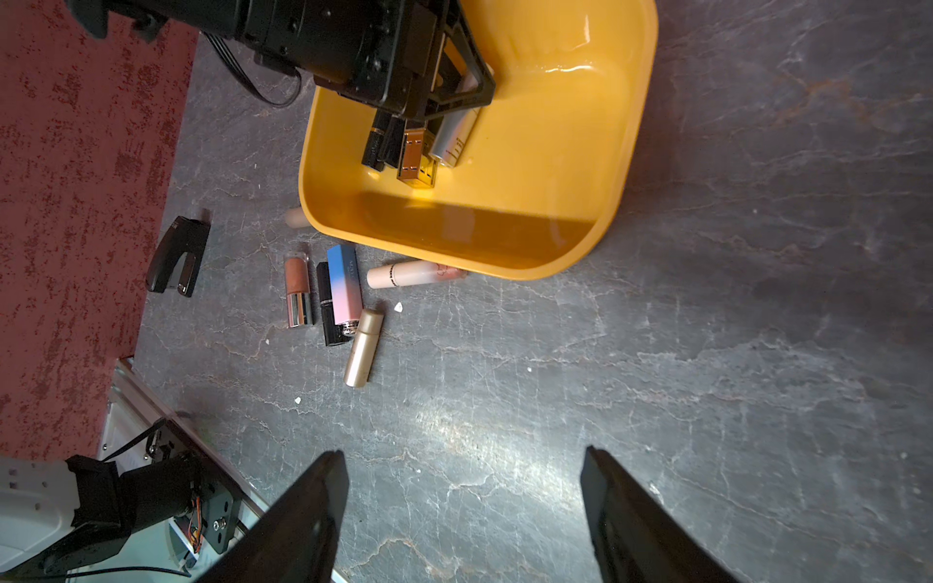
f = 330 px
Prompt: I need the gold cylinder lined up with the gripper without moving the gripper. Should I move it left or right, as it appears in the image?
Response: Right.

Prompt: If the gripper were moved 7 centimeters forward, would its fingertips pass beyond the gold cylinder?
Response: No.

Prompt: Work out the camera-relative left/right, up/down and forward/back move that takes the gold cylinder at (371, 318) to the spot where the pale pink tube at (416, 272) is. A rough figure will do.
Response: Right: 4 centimeters, then up: 4 centimeters, then back: 2 centimeters.

